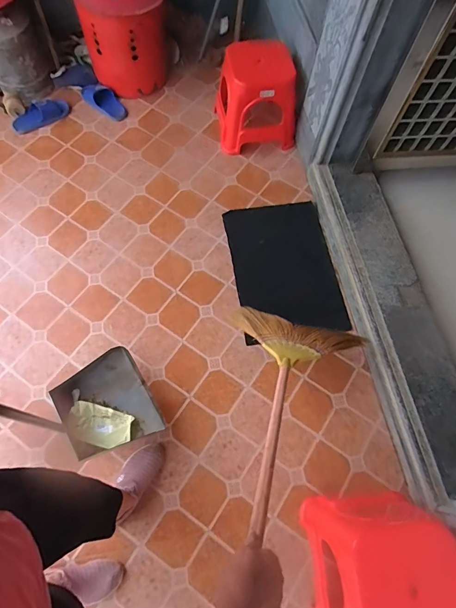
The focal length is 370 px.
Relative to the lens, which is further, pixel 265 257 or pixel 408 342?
pixel 265 257

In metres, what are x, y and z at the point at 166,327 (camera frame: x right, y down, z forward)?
(-0.223, 0.086, 1.326)

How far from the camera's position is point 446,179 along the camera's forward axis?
1.643 metres

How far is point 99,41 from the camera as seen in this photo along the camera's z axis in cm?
156.6

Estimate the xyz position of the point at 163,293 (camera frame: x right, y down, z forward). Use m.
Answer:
(-0.240, -0.041, 1.376)

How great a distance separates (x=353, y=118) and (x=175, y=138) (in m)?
0.796

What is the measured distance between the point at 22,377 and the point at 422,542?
48.92 inches

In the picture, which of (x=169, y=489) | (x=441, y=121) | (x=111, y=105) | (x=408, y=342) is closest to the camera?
(x=169, y=489)

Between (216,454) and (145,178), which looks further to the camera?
(145,178)

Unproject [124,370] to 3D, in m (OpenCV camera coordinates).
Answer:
(-0.324, 0.208, 1.149)

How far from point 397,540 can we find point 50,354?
1.164m

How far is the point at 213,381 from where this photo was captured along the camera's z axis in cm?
126.4

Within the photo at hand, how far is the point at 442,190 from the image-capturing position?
160.9cm

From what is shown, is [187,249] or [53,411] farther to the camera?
[187,249]

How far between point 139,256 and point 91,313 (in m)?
0.288

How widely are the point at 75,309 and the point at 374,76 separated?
4.324ft

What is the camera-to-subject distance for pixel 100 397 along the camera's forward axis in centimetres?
111.7

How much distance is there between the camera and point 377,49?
1166 millimetres

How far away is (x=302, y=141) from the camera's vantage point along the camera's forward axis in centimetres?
166.1

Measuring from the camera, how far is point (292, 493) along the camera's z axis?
1.141 meters

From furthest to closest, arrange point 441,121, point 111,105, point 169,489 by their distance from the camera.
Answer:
point 111,105 > point 441,121 > point 169,489

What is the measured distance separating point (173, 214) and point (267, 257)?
0.423 m

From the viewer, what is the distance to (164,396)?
4.061 feet
